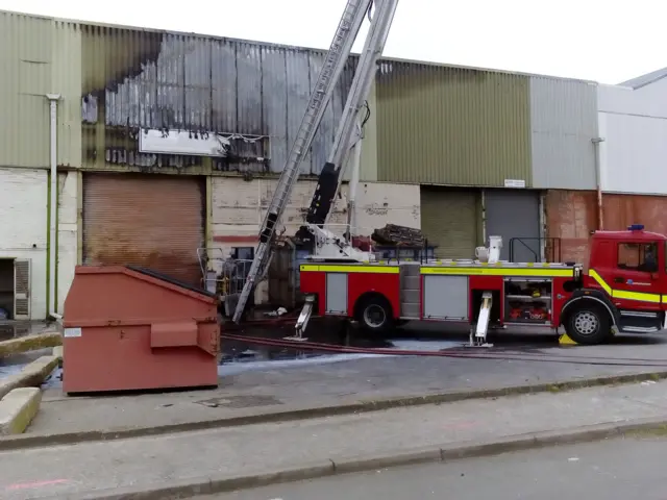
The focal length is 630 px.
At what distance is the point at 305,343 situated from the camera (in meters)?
13.7

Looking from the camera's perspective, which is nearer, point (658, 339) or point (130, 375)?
point (130, 375)

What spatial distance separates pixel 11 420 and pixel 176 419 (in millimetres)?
1626

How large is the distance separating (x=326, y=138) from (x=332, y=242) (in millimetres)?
7191

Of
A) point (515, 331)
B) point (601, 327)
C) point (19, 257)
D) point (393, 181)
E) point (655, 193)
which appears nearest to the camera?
point (601, 327)

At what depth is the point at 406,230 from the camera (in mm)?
21469

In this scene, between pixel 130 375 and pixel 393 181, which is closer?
pixel 130 375

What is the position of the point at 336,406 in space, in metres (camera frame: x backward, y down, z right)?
(-7.28, 1.81, 0.03)

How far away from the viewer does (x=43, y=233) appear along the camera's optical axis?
62.7 feet

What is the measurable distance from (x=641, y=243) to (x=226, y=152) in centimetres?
1315

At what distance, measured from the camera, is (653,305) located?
1299 centimetres

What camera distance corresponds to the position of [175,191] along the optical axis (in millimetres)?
20859

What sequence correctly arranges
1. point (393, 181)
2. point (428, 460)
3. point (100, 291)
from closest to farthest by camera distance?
point (428, 460)
point (100, 291)
point (393, 181)

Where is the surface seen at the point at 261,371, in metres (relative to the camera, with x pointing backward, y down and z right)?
(-10.20, 1.96, -1.17)

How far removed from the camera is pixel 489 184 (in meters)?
24.8

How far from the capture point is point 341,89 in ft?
74.5

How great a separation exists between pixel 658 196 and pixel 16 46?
2547 centimetres

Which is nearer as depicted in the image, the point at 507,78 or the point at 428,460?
the point at 428,460

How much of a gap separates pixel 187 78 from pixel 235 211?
4.64m

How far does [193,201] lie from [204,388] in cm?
1328

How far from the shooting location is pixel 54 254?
62.8ft

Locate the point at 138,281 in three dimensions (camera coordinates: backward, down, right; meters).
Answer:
(-8.23, 0.41, -2.55)

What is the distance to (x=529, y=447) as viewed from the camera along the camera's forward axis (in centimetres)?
629
